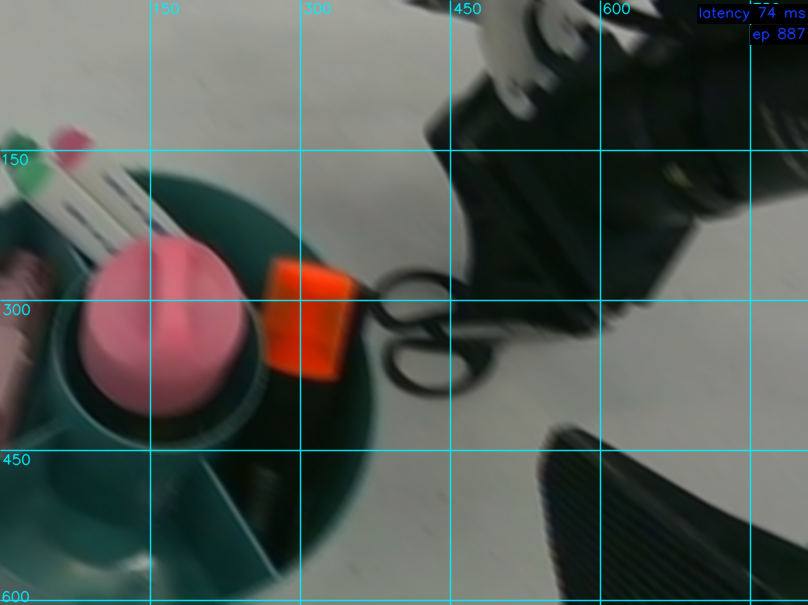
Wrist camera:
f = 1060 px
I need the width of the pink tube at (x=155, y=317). 1.6 inches.
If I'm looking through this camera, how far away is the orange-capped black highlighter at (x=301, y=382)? 13.1 inches.
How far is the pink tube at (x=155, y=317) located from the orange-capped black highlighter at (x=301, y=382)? 3.1 inches.
